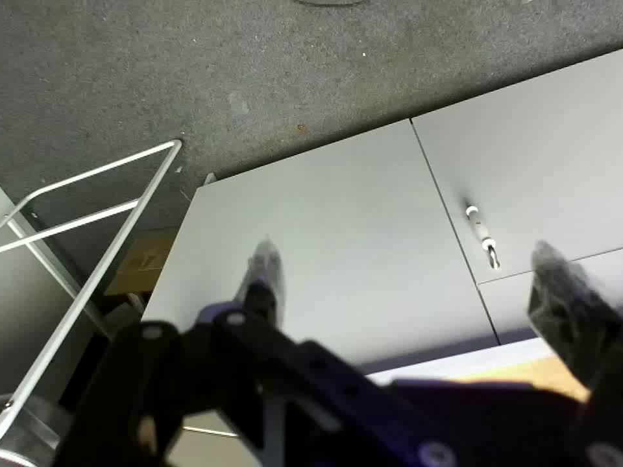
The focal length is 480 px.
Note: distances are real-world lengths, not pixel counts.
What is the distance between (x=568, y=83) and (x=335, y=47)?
584 mm

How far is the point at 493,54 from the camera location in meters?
1.270

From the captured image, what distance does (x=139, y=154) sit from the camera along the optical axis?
147.8 cm

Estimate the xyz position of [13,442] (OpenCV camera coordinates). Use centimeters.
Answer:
(-44.9, 31.5, 71.4)

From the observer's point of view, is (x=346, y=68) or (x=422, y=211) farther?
(x=346, y=68)

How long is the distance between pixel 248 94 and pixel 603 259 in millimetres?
1008

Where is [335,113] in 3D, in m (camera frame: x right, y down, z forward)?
(0.070, -0.347, 1.378)

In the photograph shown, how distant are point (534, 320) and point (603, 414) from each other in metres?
0.087

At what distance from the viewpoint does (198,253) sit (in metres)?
1.112

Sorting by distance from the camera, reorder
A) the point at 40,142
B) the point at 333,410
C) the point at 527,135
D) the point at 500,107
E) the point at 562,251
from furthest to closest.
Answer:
the point at 40,142 → the point at 500,107 → the point at 527,135 → the point at 562,251 → the point at 333,410

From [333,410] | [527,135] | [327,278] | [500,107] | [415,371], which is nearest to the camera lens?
[333,410]

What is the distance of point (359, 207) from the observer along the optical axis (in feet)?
3.364

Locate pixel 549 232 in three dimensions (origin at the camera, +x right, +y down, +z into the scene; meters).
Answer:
(0.372, -0.002, 0.747)

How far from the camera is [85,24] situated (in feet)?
4.166

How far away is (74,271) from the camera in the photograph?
1.691m

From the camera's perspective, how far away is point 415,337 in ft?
2.169

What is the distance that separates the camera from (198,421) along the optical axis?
59.1cm

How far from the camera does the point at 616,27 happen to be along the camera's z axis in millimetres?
1221

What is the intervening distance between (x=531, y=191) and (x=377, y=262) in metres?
0.303

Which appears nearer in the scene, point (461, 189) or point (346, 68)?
point (461, 189)

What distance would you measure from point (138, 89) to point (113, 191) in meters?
0.391

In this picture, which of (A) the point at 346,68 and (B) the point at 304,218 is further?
(A) the point at 346,68

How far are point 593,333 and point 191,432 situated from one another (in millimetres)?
553
